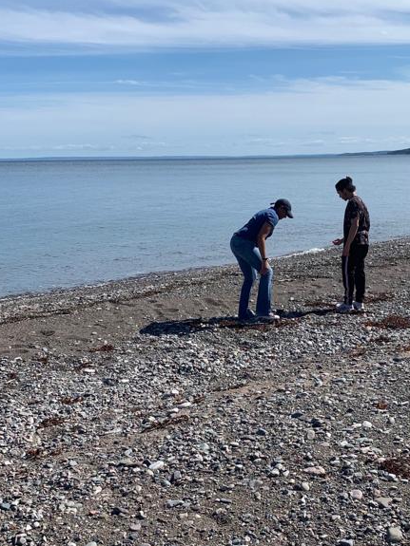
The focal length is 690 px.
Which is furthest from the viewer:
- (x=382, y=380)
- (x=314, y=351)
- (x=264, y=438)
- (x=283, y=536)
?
(x=314, y=351)

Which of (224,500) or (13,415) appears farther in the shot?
(13,415)

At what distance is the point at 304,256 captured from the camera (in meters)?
27.9

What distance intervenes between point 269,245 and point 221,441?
26465mm

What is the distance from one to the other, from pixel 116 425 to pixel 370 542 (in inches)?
175

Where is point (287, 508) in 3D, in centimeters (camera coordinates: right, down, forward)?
(83, 233, 689)

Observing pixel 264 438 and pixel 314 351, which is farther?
pixel 314 351

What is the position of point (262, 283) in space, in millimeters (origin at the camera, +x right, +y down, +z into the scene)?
(1272, 233, 15226)

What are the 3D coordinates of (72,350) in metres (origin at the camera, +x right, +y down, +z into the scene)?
(-2.69, 1.59, 14.40)

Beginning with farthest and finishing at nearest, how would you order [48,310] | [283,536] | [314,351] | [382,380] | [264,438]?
[48,310]
[314,351]
[382,380]
[264,438]
[283,536]

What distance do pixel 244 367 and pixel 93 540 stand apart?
600cm

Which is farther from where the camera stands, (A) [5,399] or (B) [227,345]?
(B) [227,345]

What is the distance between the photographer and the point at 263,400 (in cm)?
997

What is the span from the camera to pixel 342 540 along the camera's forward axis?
6.25 metres

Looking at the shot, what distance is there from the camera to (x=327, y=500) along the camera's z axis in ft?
22.9

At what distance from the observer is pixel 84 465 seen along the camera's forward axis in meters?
8.32

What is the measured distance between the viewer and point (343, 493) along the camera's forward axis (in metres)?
7.07

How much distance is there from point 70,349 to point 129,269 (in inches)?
615

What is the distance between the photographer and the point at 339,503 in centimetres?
689

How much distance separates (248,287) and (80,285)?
1264 cm

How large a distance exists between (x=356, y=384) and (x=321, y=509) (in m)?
3.82

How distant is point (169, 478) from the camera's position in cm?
772

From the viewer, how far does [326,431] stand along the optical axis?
860 centimetres
